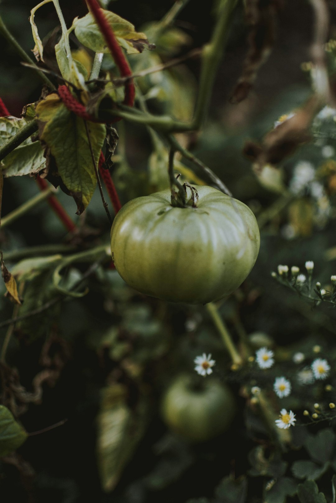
Input: In terms of distance from the camera, does the twig at (97, 175) exceed pixel (307, 395)? (yes/no)
Output: No.
Input: is the camera less than 19 inches away from the green tomato at (185, 245)
(yes/no)
Output: Yes.
Input: How far back from the lens is the green leaf at (71, 147)?
Output: 12.1 inches.
